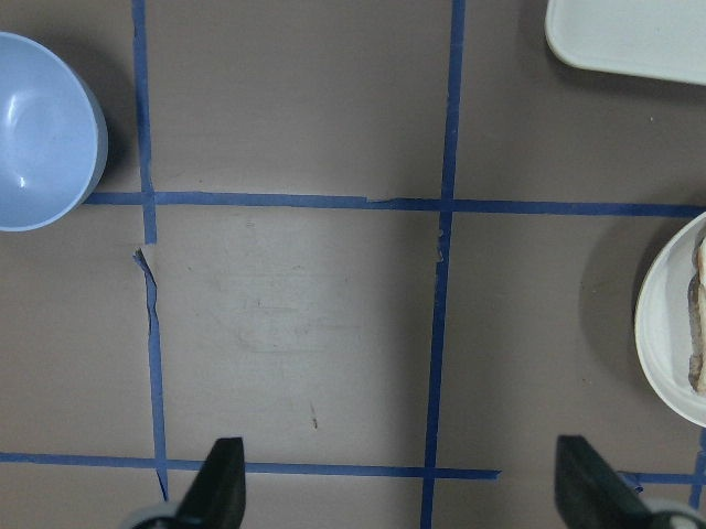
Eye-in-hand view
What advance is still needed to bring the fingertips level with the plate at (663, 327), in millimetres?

I'd say 268 millimeters.

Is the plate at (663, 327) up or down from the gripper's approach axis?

It's down in the gripper's frame.

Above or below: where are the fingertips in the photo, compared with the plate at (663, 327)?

In the photo, the fingertips are below the plate at (663, 327).

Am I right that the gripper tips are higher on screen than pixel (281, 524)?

Yes.

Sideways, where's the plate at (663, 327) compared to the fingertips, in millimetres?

That's 243 millimeters right.

